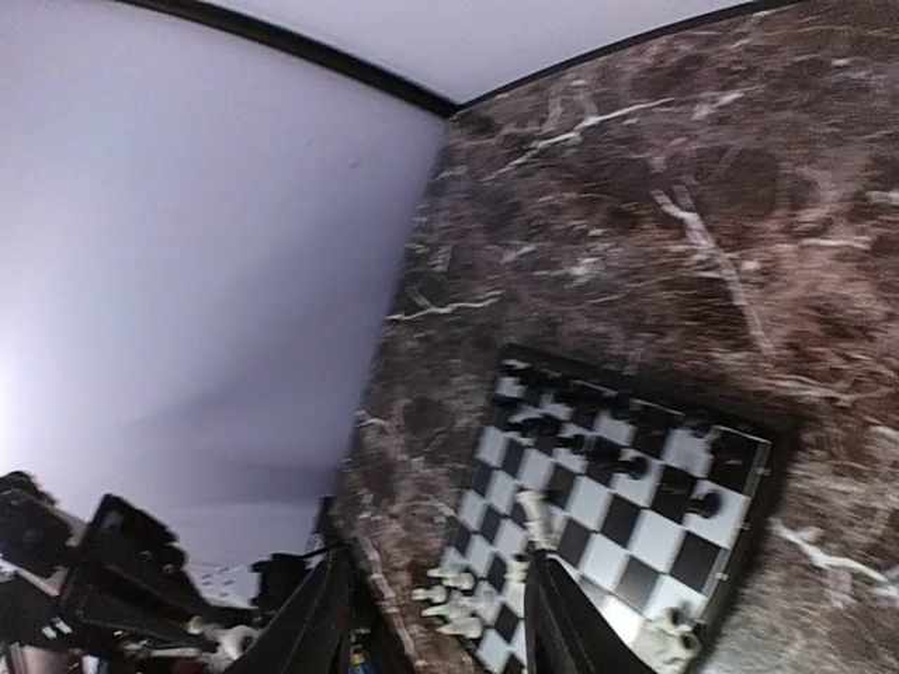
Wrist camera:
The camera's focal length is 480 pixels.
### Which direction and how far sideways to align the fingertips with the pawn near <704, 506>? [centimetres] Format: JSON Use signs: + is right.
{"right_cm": 15.1}

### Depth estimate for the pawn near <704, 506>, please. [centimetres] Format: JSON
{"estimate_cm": 23.3}

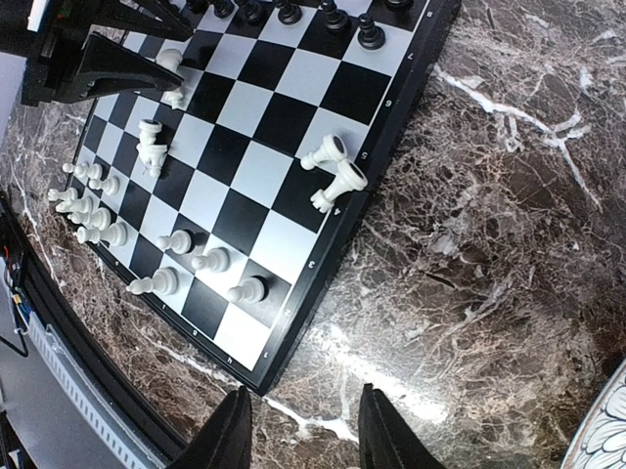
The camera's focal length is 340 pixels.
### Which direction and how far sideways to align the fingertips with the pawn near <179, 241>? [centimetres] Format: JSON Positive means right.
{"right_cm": -8.1}

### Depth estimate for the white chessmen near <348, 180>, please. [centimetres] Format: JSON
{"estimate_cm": 15.8}

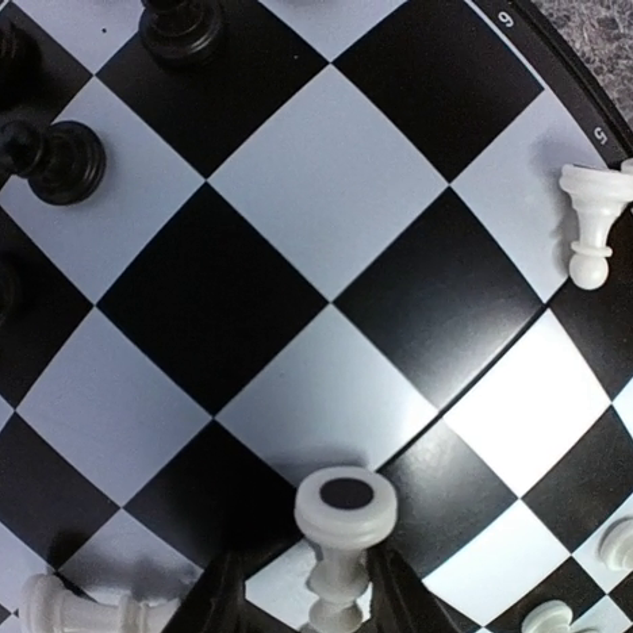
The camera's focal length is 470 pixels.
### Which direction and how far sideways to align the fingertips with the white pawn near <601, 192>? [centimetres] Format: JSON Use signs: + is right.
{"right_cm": 5.2}

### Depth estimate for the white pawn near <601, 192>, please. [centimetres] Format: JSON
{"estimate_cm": 6.9}

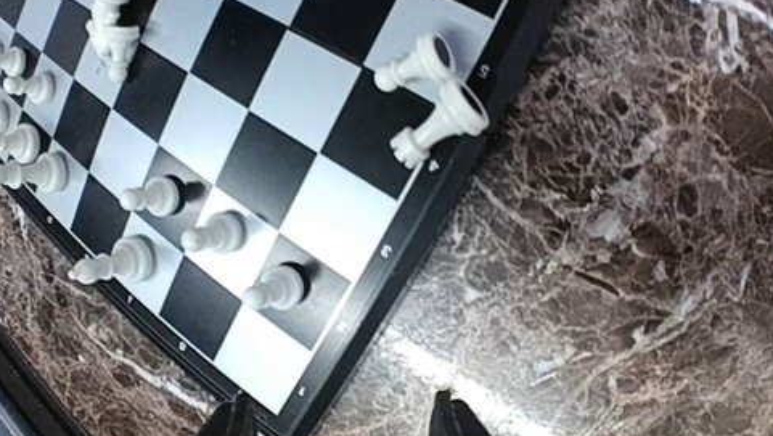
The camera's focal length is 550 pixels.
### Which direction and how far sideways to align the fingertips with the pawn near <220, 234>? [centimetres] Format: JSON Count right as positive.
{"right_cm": -4.3}

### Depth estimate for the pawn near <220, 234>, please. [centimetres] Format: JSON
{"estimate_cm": 19.1}

